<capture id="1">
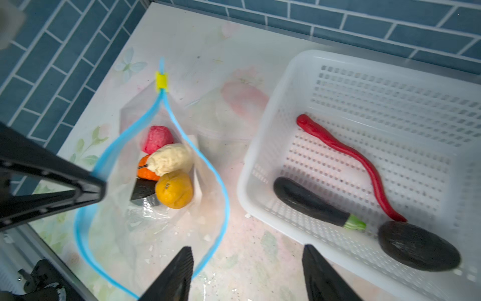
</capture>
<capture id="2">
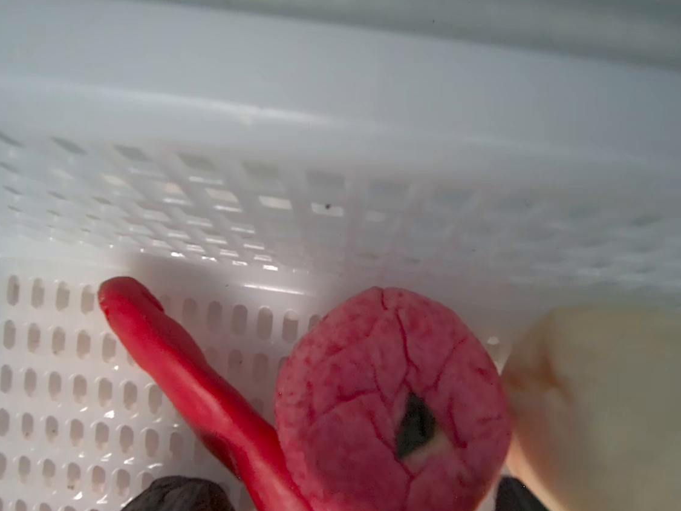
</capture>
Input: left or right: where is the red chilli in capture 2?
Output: left
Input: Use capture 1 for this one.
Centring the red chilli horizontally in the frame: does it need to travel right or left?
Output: left
